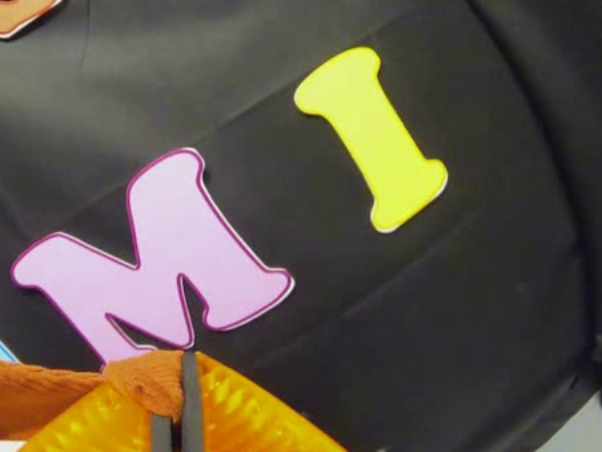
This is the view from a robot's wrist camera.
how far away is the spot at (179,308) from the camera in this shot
22.6 inches

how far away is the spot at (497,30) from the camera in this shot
25.5 inches

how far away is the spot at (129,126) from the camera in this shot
22.1 inches

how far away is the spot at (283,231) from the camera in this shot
23.8 inches

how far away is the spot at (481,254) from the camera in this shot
27.1 inches

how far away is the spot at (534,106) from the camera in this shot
26.9 inches

